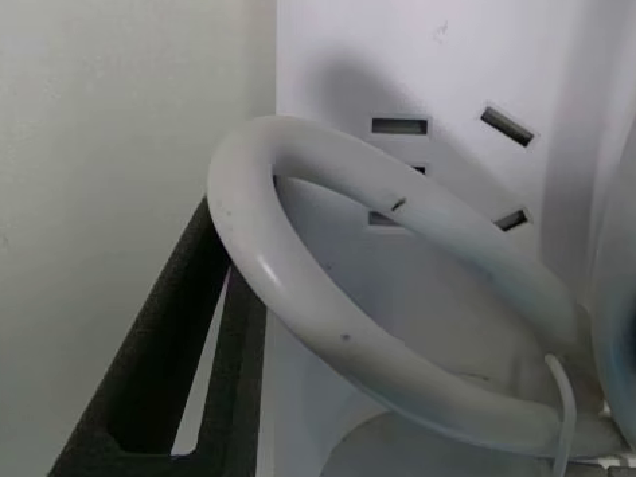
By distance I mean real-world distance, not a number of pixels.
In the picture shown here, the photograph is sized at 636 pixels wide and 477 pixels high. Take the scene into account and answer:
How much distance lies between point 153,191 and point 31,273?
0.090 ft

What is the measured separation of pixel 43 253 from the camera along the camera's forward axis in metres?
0.166

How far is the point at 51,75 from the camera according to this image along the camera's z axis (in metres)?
0.160

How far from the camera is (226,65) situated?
0.535 feet

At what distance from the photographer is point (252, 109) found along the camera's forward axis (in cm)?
16.5

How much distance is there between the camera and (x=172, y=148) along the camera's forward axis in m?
0.165

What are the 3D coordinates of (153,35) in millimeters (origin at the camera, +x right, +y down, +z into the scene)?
(-30, -37, 161)

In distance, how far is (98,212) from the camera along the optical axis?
0.542ft

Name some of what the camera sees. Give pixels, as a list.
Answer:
- looped white cord (362, 300)

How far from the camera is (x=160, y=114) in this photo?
0.536 feet

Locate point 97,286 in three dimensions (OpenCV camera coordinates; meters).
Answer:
(-0.041, 0.009, 0.167)

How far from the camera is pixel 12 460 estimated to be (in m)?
0.172
